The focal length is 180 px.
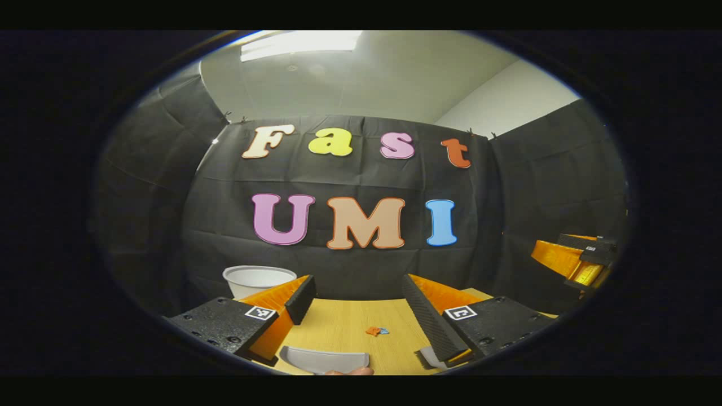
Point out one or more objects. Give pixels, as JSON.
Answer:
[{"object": "grey dustpan", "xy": [324, 359]}, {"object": "wooden desktop", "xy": [344, 324]}, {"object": "white garbage bin", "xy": [258, 279]}]

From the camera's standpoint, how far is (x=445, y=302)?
0.090 metres

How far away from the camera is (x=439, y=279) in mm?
652

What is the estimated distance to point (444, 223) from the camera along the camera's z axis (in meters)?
0.701

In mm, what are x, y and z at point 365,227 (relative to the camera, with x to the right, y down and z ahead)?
(19, 100, 680)

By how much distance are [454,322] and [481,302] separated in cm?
2.4

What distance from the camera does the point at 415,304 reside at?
11.4 cm

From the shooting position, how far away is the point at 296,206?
26.50 inches

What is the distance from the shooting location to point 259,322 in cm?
5.5

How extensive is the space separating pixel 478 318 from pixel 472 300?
37 mm

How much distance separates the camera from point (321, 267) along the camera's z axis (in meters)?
0.635

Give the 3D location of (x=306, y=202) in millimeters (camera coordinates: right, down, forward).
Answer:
(-214, -9, 679)

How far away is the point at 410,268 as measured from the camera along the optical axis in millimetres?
661
